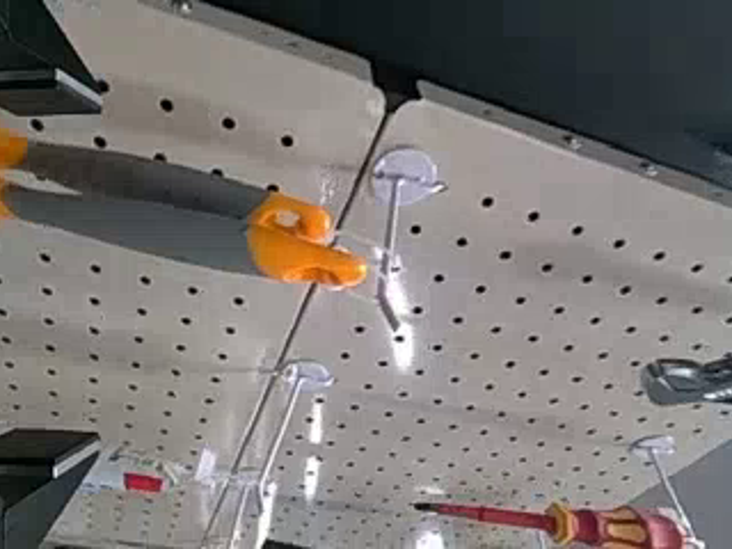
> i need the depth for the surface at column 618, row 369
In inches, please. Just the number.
15.0
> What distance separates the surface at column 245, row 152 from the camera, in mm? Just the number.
244
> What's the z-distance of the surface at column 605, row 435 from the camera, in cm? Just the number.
44.5
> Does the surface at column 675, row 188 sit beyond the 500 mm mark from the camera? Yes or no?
No
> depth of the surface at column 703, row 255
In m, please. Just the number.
0.313
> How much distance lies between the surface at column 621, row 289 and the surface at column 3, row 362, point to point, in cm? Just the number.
42.8
